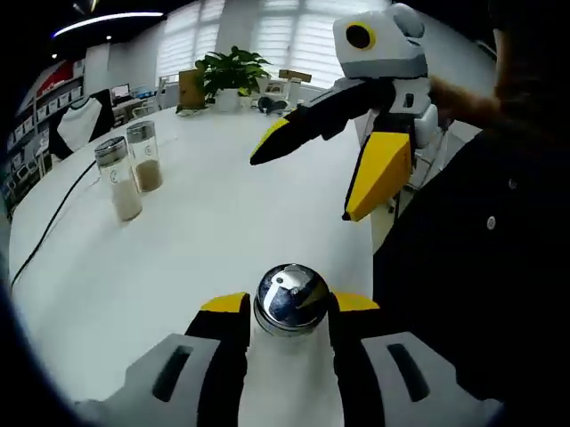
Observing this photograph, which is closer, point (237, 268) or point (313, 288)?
point (313, 288)

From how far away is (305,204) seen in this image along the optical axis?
31.4 centimetres

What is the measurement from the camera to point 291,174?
38.7cm

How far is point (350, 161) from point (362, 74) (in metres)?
0.406

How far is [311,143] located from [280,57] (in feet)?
7.175

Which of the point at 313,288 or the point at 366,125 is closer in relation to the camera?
the point at 313,288

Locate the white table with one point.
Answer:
(213, 231)

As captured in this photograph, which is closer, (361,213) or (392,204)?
(361,213)

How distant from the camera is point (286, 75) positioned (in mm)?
1434

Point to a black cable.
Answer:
(52, 219)

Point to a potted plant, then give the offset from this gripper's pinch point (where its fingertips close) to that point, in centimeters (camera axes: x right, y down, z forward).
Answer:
[229,74], offset (-28.9, -70.0, 54.9)

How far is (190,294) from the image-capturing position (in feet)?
0.532

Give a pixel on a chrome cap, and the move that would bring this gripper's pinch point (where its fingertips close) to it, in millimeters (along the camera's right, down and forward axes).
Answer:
[292, 299], offset (3, 1, -23)

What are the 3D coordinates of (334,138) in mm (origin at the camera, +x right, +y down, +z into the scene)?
(171, -291, 689)

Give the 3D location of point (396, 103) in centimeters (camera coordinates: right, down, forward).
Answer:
(6.5, -6.7, 8.8)

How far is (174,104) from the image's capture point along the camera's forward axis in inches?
72.19

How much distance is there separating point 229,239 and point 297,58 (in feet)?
8.271

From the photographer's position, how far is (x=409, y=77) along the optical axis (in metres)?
0.092

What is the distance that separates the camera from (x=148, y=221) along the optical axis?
0.222 m

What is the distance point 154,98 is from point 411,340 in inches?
121.70

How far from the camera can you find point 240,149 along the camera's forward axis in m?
0.451
